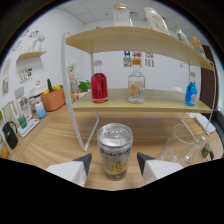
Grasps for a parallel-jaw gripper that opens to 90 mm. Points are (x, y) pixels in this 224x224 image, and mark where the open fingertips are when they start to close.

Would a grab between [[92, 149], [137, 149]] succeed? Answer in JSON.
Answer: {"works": true}

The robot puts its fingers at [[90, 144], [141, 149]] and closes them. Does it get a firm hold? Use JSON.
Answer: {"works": true}

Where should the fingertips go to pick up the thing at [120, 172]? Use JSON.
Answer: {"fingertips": [[93, 146], [136, 145]]}

